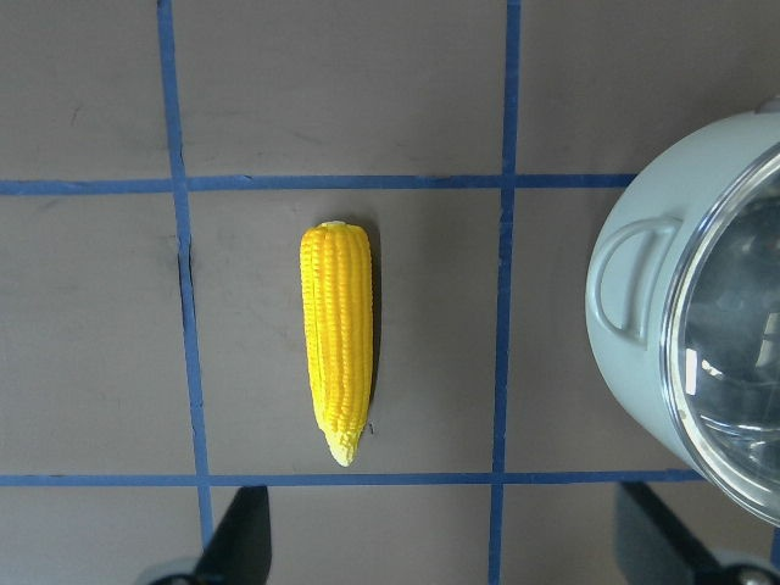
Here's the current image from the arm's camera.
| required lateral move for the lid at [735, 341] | Right. |
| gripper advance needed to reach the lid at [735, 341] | 0.220 m. |
